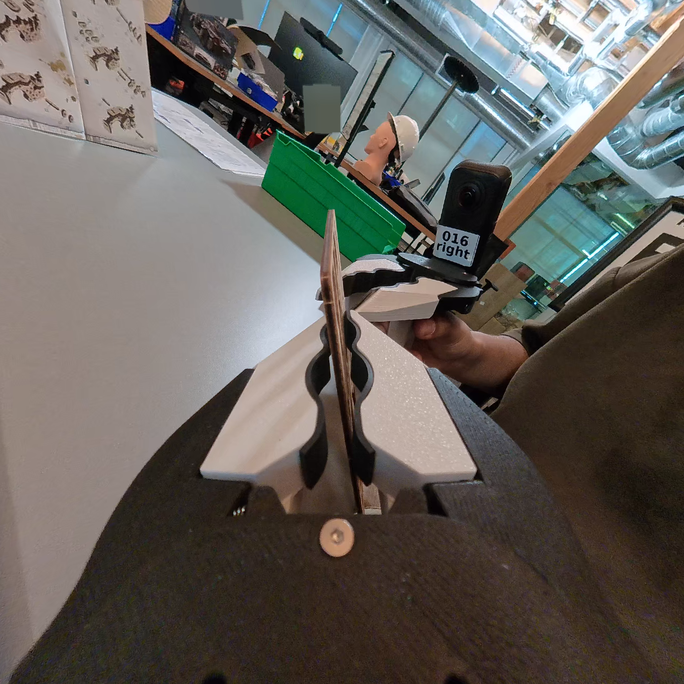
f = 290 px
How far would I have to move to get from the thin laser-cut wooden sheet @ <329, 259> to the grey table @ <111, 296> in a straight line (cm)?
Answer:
I get 17.2 centimeters.
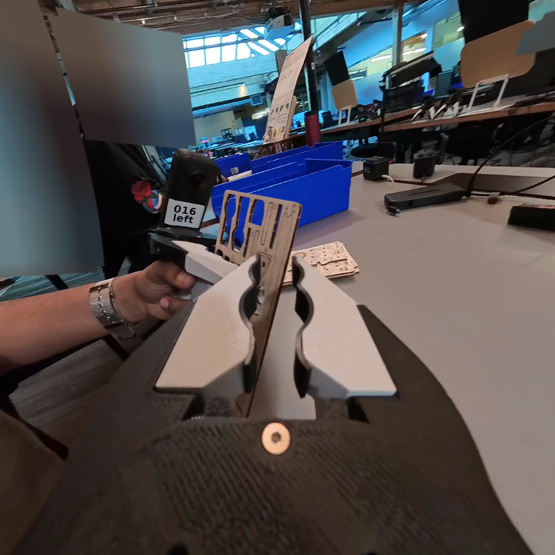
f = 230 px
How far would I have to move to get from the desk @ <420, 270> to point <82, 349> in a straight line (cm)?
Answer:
I get 196.5 centimeters.
